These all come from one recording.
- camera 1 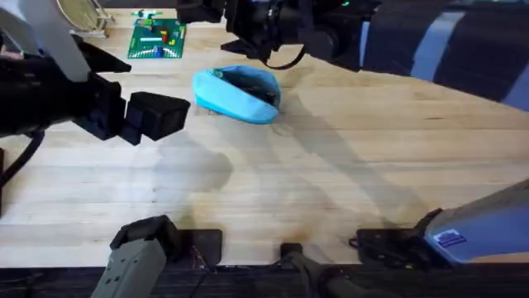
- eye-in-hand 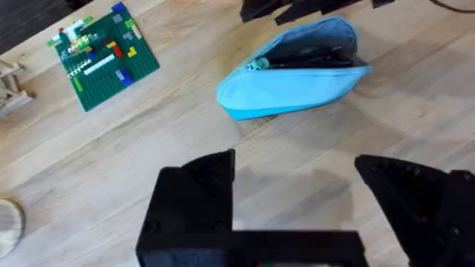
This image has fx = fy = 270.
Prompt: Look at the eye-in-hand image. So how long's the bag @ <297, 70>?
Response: 0.23 metres

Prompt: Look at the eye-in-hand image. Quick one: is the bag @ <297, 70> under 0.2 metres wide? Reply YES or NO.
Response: YES

